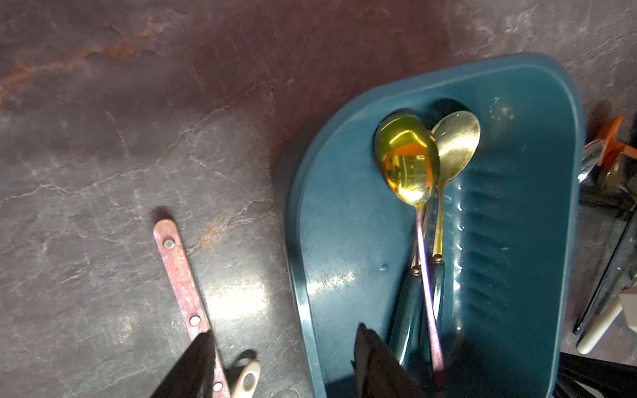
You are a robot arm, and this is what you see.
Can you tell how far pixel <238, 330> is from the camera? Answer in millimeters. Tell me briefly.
In this image, the depth of pixel <238, 330> is roughly 180 millimeters.
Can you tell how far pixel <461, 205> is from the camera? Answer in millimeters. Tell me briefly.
In this image, the depth of pixel <461, 205> is roughly 229 millimeters.
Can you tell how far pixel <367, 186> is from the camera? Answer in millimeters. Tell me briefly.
In this image, the depth of pixel <367, 186> is roughly 193 millimeters.
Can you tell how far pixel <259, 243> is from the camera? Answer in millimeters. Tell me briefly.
In this image, the depth of pixel <259, 243> is roughly 171 millimeters.
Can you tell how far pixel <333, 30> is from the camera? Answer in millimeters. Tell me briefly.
In this image, the depth of pixel <333, 30> is roughly 158 millimeters.
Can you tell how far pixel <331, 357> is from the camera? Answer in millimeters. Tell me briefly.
In this image, the depth of pixel <331, 357> is roughly 217 millimeters.
